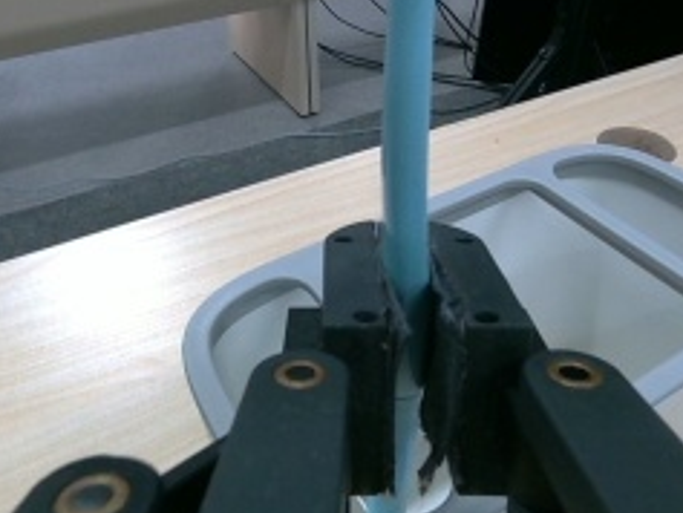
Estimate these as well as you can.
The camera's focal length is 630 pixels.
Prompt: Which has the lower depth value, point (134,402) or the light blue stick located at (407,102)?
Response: light blue stick located at (407,102)

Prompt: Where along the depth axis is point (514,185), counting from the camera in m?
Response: 0.183

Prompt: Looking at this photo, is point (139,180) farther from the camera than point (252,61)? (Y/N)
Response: N.

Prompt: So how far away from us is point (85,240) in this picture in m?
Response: 0.348

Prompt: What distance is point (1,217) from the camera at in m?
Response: 1.467

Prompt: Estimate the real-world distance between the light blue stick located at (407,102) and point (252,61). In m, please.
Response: 2.059

